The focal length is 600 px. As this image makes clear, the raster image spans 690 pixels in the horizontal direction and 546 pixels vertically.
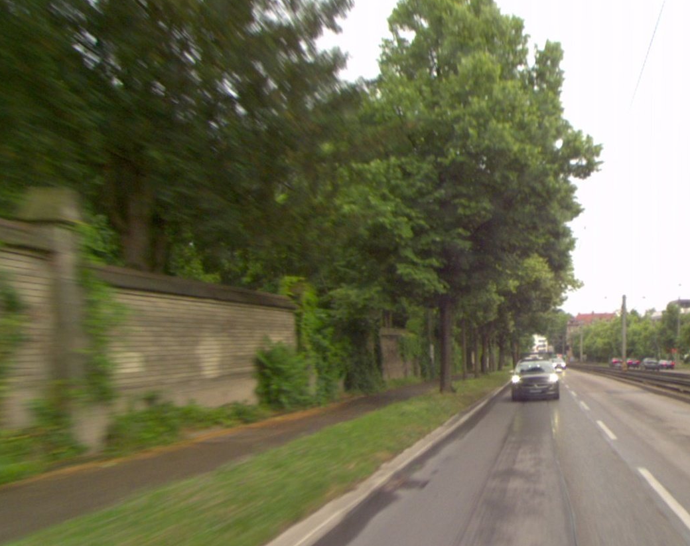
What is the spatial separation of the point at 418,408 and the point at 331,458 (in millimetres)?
7383

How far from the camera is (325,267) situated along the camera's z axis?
43.4 feet

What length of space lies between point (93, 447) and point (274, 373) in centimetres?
578

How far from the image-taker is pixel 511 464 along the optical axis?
8615 mm

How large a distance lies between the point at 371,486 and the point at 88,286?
4.47 metres

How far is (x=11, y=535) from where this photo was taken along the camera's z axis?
604 centimetres

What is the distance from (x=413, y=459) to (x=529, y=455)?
1923 mm

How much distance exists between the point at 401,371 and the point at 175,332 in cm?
1830

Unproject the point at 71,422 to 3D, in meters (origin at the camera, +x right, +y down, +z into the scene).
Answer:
(-3.12, 1.88, 8.62)

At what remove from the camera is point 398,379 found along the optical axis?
2770 centimetres

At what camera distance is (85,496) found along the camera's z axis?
7.37 meters

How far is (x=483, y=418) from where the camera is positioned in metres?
15.7

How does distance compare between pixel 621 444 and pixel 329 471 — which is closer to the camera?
pixel 329 471

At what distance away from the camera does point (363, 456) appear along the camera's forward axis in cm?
868

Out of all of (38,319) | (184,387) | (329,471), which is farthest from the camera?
(184,387)

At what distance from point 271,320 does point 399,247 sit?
3.71 meters

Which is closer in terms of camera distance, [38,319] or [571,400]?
[38,319]

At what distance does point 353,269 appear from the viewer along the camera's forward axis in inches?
745

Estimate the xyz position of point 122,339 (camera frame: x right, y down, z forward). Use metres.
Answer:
(-2.81, 0.97, 9.57)

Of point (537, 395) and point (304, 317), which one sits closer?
point (304, 317)

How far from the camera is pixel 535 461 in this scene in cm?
866

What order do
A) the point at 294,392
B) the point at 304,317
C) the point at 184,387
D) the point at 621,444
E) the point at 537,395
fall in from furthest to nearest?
1. the point at 537,395
2. the point at 304,317
3. the point at 294,392
4. the point at 184,387
5. the point at 621,444

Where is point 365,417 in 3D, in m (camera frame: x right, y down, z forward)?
(0.54, 3.47, 14.94)
